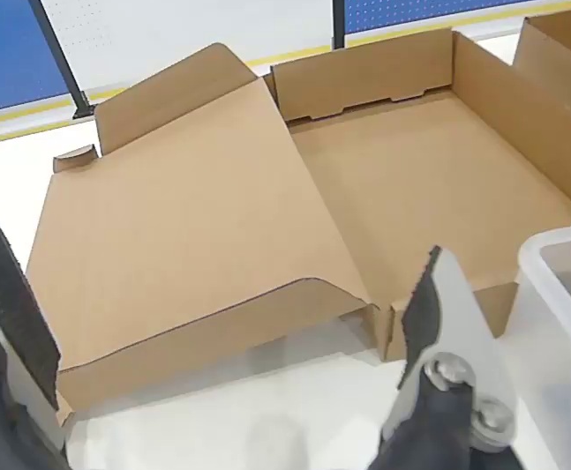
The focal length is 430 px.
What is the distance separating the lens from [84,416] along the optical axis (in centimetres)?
28.1

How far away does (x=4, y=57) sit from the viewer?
6.814ft

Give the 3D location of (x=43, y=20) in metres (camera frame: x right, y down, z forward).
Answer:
(-1.232, -1.106, 1.990)

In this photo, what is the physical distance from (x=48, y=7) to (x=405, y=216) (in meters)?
2.33

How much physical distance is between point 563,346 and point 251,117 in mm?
308

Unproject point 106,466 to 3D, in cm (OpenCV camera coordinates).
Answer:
(-11.6, 15.1, 25.9)

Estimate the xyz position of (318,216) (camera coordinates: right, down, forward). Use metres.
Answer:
(0.022, -0.013, 0.303)

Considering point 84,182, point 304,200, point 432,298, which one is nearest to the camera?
point 432,298

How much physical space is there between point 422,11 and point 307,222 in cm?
248.2

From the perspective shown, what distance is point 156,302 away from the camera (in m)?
0.30

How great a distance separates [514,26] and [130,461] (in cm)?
290.2

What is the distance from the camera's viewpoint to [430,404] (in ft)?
0.28

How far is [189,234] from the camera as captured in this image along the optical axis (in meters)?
0.33

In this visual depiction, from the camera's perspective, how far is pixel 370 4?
89.18 inches

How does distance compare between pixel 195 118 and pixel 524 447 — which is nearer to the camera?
pixel 524 447

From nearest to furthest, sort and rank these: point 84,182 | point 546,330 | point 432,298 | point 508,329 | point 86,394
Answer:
1. point 432,298
2. point 546,330
3. point 86,394
4. point 508,329
5. point 84,182

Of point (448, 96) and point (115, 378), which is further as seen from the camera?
point (448, 96)

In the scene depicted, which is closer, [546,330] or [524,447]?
[546,330]

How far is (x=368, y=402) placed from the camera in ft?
0.92

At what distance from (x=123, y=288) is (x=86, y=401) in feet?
0.30

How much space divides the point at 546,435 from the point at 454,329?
20.2 cm

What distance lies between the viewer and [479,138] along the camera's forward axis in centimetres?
44.3

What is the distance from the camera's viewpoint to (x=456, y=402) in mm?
85
